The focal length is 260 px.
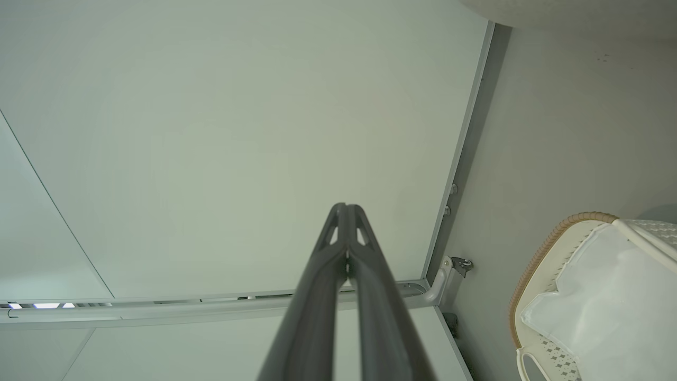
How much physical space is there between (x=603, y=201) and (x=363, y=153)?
0.496 meters

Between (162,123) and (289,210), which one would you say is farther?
(289,210)

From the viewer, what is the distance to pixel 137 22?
52.0cm

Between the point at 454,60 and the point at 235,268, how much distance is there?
893mm

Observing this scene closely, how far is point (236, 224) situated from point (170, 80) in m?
0.420

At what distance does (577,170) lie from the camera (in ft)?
1.529

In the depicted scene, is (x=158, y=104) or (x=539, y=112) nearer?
(x=539, y=112)

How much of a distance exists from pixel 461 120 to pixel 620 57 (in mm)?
329

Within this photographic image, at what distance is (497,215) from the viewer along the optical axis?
2.242ft

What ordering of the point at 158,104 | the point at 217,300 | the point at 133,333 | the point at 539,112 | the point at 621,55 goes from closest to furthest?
the point at 621,55 < the point at 539,112 < the point at 158,104 < the point at 133,333 < the point at 217,300

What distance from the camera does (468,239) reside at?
81.6 centimetres

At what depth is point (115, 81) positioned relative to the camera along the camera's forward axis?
563 millimetres

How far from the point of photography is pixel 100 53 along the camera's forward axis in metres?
0.534

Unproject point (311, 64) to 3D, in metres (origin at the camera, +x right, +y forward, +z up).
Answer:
(-0.061, 0.596, 0.289)

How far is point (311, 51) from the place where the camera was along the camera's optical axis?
22.88 inches

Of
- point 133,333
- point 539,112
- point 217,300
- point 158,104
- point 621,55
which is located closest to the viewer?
point 621,55

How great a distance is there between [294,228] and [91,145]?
567mm

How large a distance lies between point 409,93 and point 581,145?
1.185 feet

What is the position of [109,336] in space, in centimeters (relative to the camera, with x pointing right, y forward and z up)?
(-69.7, 75.8, -44.8)

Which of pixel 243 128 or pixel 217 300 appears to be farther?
pixel 217 300

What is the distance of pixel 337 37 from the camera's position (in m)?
0.573

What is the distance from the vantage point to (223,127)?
64.7 cm

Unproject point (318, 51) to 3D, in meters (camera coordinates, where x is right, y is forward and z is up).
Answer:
(-0.043, 0.582, 0.313)
